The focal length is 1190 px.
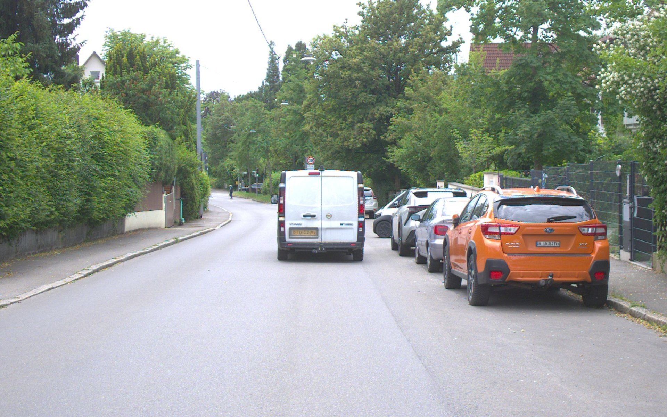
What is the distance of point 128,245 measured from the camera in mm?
31253

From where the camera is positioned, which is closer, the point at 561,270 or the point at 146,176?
the point at 561,270

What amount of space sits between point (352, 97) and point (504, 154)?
28.7 metres

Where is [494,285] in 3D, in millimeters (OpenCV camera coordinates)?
(2093, 1037, 15269)

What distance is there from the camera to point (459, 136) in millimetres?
57429

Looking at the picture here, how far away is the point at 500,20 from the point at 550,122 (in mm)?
6267

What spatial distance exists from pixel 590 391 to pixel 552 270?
5.98 metres

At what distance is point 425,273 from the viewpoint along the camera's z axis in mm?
21838

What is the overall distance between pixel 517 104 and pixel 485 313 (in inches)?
1083

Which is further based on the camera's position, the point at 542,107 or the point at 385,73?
the point at 385,73

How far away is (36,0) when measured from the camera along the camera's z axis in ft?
108

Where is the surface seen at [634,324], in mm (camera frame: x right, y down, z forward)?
(3607, 1412, 14139)

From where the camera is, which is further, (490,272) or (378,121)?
(378,121)

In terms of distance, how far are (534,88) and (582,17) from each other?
2871 mm

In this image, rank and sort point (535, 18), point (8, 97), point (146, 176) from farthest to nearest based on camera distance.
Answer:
1. point (535, 18)
2. point (146, 176)
3. point (8, 97)

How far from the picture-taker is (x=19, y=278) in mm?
20140

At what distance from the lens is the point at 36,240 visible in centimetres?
2451

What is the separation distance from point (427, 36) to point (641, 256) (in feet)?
180

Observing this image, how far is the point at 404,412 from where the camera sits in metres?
8.20

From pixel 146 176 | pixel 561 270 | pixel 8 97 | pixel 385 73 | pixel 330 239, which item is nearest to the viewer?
pixel 561 270

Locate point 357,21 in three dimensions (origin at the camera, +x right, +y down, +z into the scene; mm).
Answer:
(1676, -11576, 75809)

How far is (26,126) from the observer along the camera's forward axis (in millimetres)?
21081

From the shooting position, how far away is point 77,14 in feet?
115
